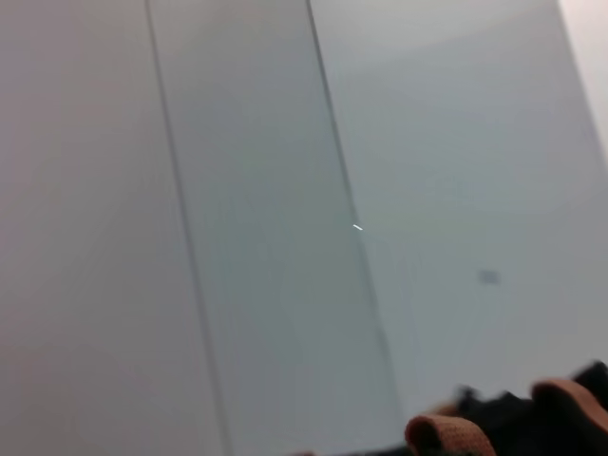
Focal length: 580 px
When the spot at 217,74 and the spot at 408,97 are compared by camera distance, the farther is the spot at 408,97.
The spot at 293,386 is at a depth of 759 mm.
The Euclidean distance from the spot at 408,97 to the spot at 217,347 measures 526 mm.
